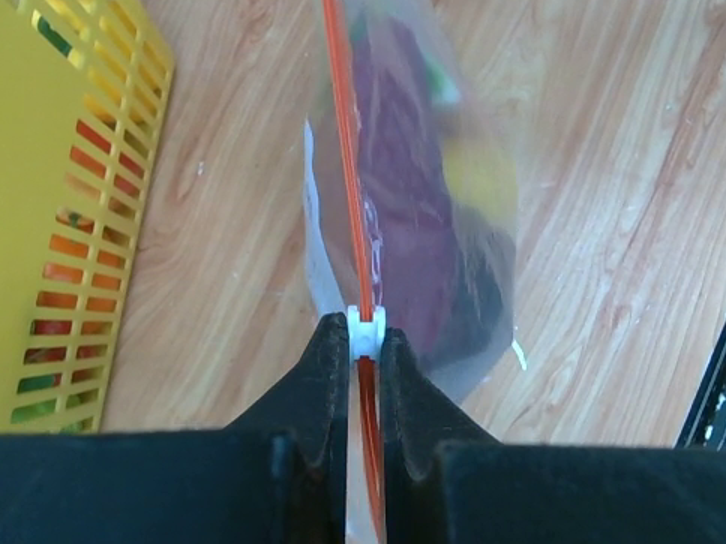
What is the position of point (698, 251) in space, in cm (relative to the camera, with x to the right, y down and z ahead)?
(20.7, -1.3, 35.7)

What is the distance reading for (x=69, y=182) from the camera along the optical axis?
0.31 meters

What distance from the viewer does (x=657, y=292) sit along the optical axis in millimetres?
358

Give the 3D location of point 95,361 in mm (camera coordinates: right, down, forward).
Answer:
(-168, 56, 368)

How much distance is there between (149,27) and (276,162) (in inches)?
4.55

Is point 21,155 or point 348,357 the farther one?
point 21,155

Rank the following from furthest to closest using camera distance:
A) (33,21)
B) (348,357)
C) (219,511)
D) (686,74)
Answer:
(686,74), (33,21), (348,357), (219,511)

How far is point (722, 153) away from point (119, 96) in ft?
1.22

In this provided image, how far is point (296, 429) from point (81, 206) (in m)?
0.29

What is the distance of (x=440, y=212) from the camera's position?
209 mm

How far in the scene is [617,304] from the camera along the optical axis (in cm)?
36.1

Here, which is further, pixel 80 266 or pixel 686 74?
pixel 686 74

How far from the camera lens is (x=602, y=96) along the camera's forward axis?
37.7 cm

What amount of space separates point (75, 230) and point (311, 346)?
0.25 m

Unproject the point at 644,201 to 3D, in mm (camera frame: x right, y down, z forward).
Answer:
(178, -45, 366)

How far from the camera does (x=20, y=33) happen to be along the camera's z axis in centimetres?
25.2

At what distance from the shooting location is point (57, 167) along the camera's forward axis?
0.29 meters

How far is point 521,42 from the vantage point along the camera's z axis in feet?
1.28

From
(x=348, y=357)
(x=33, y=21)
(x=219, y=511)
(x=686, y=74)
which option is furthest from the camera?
(x=686, y=74)

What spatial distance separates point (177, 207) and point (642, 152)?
0.31 meters

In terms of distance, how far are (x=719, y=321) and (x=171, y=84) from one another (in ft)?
1.31

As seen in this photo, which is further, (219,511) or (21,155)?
(21,155)

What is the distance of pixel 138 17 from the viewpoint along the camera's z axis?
1.151 feet
